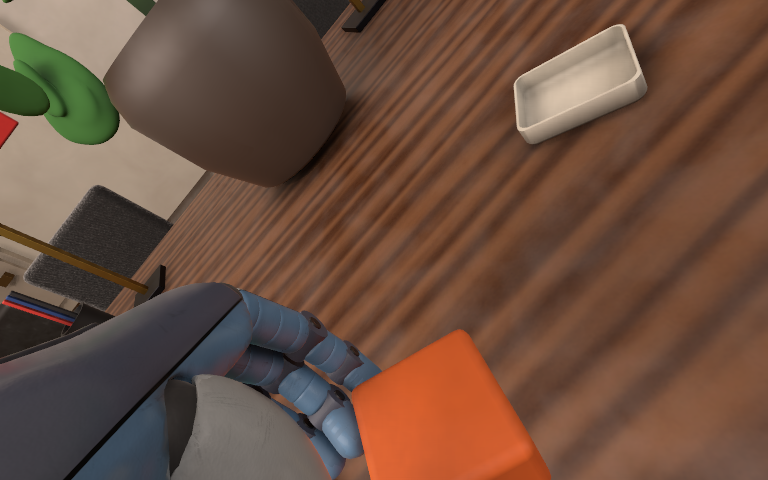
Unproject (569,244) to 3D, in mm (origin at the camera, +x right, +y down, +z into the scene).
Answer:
(138, 3, 303)

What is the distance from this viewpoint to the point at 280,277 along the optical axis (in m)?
0.572

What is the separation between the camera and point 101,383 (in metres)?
0.061

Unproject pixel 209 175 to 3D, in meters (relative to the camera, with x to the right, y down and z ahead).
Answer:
(-1.472, -0.544, 3.433)

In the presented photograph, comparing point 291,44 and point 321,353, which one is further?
point 291,44

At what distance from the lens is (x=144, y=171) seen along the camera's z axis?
10.211 ft

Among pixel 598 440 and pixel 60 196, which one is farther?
pixel 60 196

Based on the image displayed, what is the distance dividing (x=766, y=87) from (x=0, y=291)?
13.488 ft

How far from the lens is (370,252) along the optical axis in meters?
0.461

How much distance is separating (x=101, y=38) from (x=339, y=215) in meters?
3.186

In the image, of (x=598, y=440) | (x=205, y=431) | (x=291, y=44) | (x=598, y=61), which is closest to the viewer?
(x=205, y=431)

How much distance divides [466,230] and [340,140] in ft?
1.188

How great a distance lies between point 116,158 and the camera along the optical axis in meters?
3.000

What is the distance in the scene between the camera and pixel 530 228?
33.3 cm

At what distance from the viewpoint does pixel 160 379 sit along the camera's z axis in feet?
0.229

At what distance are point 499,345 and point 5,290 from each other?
3.937 metres

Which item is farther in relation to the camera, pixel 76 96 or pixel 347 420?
pixel 76 96

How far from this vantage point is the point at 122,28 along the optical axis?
2787 mm

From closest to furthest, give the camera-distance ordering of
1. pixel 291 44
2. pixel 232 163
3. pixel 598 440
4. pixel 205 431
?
pixel 205 431, pixel 598 440, pixel 291 44, pixel 232 163

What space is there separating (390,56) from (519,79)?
0.368 meters

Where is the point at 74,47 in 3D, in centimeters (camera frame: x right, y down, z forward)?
(-207.5, -129.0, 272.8)

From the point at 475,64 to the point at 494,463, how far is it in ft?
1.634

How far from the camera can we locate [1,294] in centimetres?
298.7
